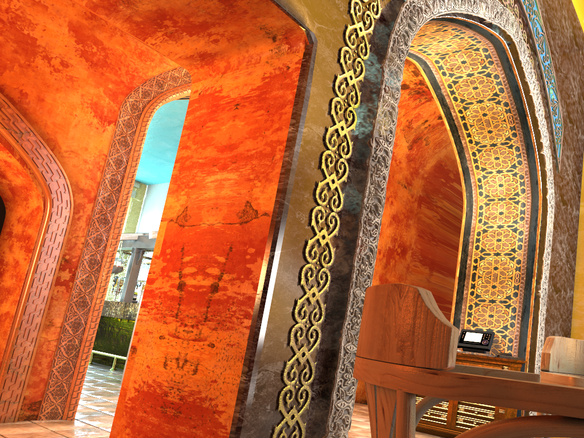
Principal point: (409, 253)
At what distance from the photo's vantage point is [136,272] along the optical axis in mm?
9774

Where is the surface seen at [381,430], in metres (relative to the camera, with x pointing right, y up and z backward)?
(-0.05, -0.39, -1.06)

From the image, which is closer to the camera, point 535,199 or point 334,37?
point 334,37

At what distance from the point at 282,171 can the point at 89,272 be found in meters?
3.22

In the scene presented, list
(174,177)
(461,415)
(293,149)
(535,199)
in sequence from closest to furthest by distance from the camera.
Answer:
1. (293,149)
2. (174,177)
3. (461,415)
4. (535,199)

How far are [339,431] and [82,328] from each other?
10.8ft

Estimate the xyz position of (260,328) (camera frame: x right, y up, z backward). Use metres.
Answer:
(-0.76, -0.38, -2.50)

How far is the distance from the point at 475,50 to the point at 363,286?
3.61 m

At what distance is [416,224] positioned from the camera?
989 cm

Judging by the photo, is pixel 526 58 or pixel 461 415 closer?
pixel 526 58

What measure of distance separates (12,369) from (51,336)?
0.39 metres

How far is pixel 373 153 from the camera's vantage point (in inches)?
124

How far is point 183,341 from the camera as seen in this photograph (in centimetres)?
276

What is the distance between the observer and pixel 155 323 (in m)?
2.94

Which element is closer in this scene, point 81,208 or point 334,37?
point 334,37

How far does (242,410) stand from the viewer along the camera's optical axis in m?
2.42

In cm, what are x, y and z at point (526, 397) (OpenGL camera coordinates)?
(21, -25, -86)

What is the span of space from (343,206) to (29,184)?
3.33m

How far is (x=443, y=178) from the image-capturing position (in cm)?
1048

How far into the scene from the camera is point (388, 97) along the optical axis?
3.24 metres

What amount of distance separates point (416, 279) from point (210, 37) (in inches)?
289

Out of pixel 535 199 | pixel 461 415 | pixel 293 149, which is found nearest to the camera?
pixel 293 149

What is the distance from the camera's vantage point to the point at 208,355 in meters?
2.62
